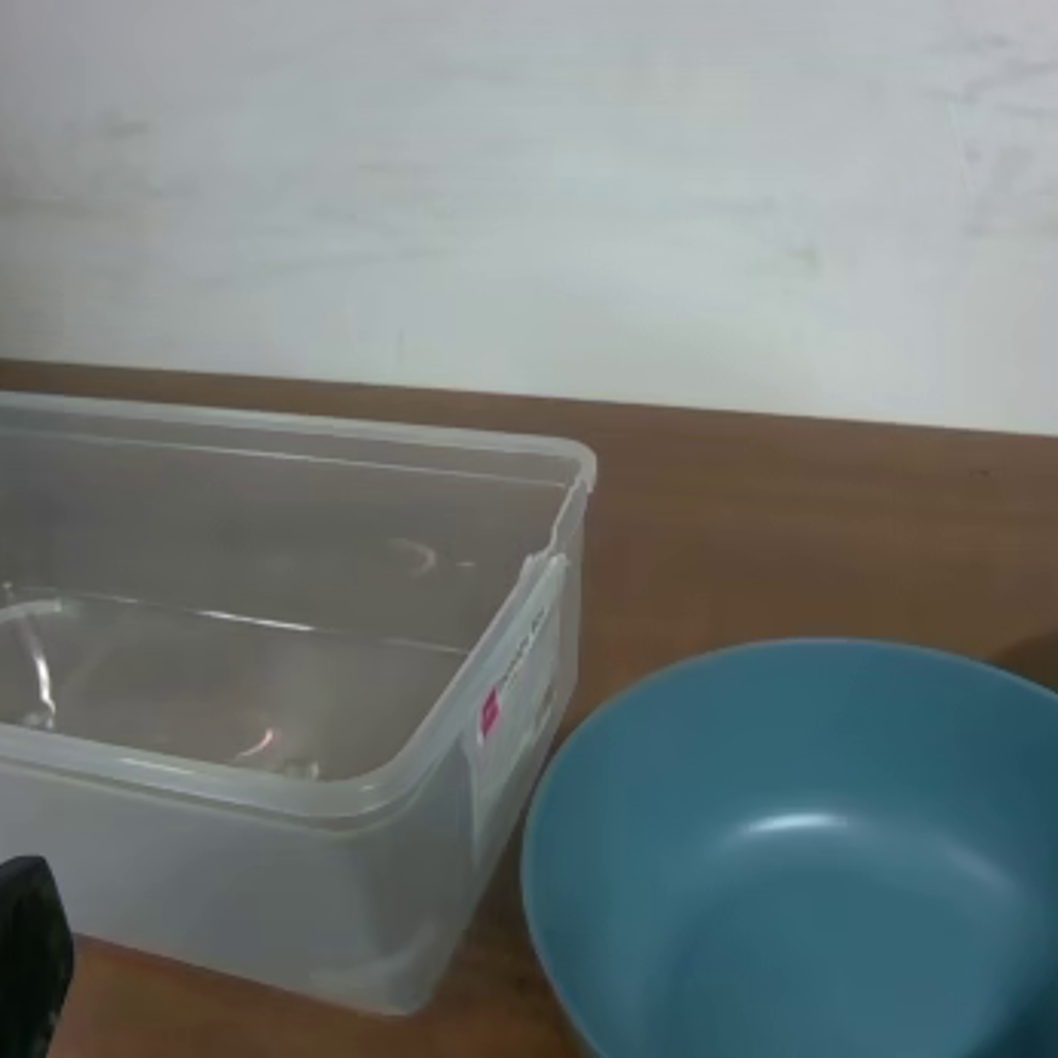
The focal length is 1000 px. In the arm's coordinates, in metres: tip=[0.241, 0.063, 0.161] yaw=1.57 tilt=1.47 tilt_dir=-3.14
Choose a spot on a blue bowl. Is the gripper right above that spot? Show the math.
Blue bowl: pixel (830, 808)
Going straight down, the gripper lands: below the image
Offset right in the image ~ 0.081 m
Offset up in the image ~ 0.165 m
Image right, in the arm's axes = (cos(yaw), sin(yaw)) = (cos(1.57), sin(1.57)) = (0.001, 1.000)
Image up, in the arm's axes = (-sin(yaw), cos(yaw)) = (-1.000, 0.001)
Move = offset right * image right + offset up * image up = 0.081 * (0.001, 1.000) + 0.165 * (-1.000, 0.001) = (-0.165, 0.081) m
Target = tip + move = (0.241, 0.063) + (-0.165, 0.081) = (0.076, 0.144) m
Length of the move = sqrt((-0.165)**2 + 0.081**2) = 0.184 m
Lined up (within 0.02 m)? 0.184 >= 0.02, so no
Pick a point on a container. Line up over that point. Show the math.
Container: pixel (191, 662)
Going straight down, the gripper lands: below the image
Offset right in the image ~ -0.162 m
Offset up in the image ~ 0.276 m
Image right, in the arm's axes = (cos(yaw), sin(yaw)) = (cos(1.57), sin(1.57)) = (0.001, 1.000)
Image up, in the arm's axes = (-sin(yaw), cos(yaw)) = (-1.000, 0.001)
Move = offset right * image right + offset up * image up = -0.162 * (0.001, 1.000) + 0.276 * (-1.000, 0.001) = (-0.276, -0.162) m
Target = tip + move = (0.241, 0.063) + (-0.276, -0.162) = (-0.035, -0.099) m
Length of the move = sqrt((-0.276)**2 + (-0.162)**2) = 0.320 m
Lined up before moving (within 0.02 m)? 0.320 >= 0.02, so no
